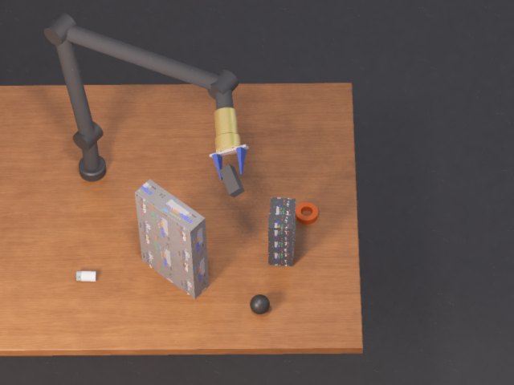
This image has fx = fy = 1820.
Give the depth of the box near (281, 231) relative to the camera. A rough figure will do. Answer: 4.6 m
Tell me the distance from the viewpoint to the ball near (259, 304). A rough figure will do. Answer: 4.6 m
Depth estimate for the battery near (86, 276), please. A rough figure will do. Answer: 4.7 m
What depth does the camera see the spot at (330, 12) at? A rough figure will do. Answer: 6.4 m
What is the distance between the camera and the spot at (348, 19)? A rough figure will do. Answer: 6.4 m
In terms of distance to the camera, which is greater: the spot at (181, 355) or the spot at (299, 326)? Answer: the spot at (181, 355)
